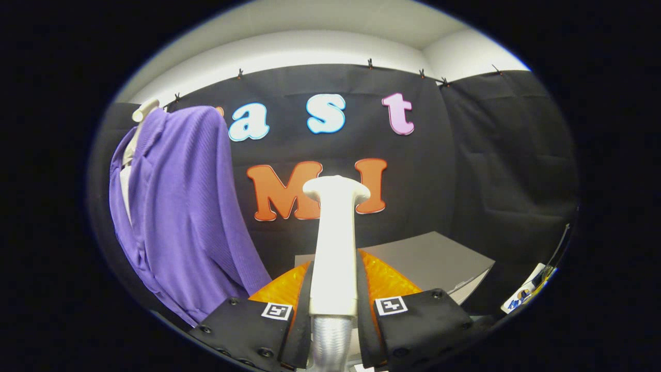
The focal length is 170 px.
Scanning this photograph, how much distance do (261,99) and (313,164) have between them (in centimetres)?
53.3

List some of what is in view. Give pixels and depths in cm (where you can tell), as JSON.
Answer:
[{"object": "steamer", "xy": [334, 248], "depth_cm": 11.8}, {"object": "hose", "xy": [330, 338]}, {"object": "purple garment", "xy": [181, 206]}, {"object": "grey table", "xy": [439, 258], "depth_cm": 41.8}]

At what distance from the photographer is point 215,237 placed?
0.526ft

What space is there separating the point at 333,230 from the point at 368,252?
0.437 meters

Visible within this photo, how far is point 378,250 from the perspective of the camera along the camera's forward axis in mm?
515

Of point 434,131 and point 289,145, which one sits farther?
point 434,131

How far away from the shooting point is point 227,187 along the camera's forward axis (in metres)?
0.187

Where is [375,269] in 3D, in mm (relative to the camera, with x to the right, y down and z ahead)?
(28, 63, 106)

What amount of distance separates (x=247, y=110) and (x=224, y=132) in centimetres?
76.4

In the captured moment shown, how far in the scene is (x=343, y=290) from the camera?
0.084 metres

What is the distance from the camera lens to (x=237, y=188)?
0.794 m

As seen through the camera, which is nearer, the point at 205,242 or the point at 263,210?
the point at 205,242

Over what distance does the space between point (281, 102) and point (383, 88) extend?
59.0 cm

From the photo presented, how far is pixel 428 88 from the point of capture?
79.9 centimetres

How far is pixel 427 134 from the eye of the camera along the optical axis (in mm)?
843

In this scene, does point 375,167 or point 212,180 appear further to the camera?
point 375,167

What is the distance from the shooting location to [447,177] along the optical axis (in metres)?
0.904

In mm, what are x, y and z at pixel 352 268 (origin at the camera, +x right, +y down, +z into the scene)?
(12, 59, 105)
